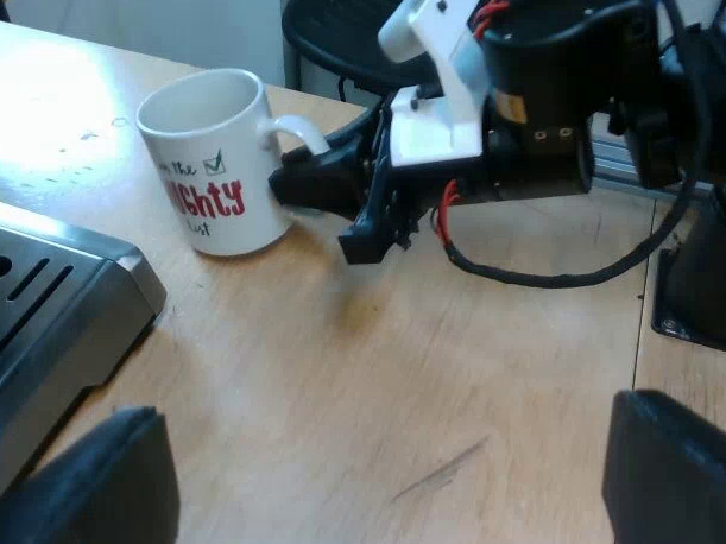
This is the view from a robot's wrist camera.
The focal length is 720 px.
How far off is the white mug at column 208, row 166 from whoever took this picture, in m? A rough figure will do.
0.43 m.

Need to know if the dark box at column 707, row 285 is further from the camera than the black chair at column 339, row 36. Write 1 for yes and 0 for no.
0

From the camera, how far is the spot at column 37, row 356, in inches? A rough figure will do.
15 in.

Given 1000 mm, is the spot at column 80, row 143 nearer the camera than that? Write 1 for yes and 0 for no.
1

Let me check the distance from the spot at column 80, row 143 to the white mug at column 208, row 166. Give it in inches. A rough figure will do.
8 in.

